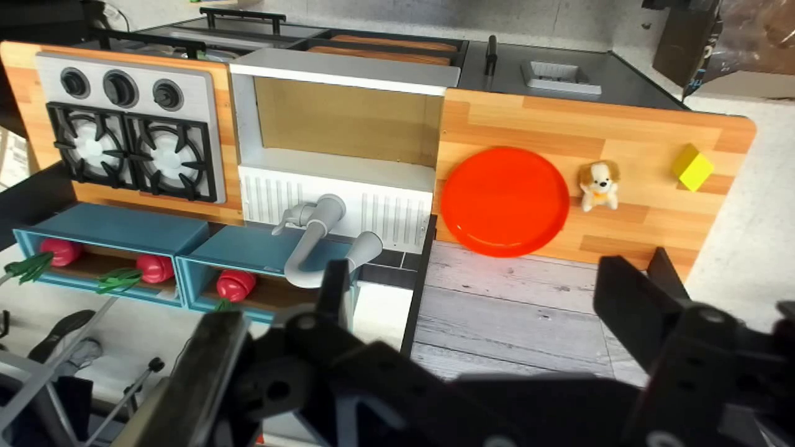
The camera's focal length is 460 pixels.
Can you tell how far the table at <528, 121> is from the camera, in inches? approximately 24.7 inches
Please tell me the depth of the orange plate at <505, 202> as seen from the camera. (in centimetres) approximately 69.0 centimetres
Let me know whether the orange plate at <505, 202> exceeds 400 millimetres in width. no
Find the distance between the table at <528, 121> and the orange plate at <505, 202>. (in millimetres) approximately 126 millimetres
